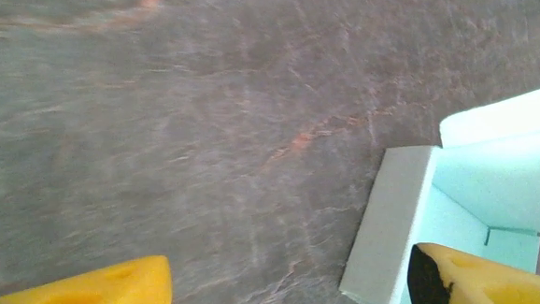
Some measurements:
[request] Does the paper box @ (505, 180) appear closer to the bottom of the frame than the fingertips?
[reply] No.
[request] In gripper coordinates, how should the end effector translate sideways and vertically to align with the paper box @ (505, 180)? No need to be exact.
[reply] Go 137mm to the right and 58mm down.
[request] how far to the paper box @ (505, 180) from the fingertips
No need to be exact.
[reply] 194mm, roughly.
